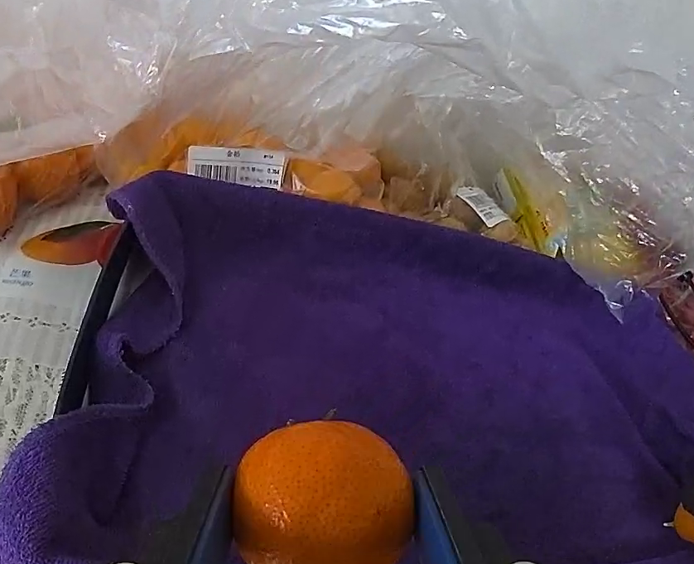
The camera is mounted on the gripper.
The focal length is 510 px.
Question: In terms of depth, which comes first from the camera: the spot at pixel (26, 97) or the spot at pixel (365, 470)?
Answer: The spot at pixel (365, 470).

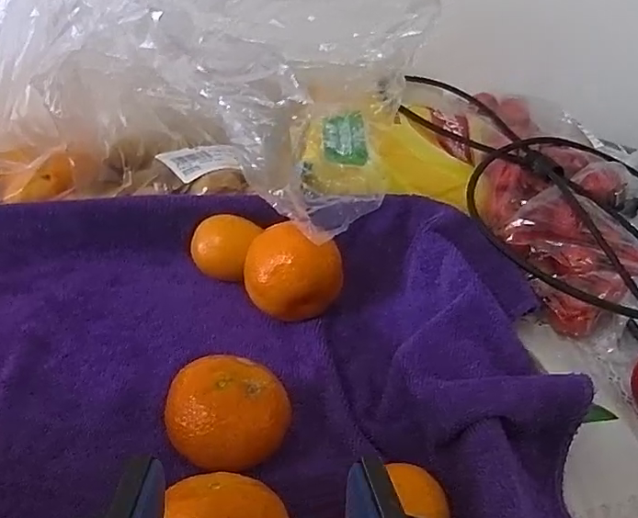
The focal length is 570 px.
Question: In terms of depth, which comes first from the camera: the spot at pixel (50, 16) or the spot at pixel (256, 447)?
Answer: The spot at pixel (256, 447).

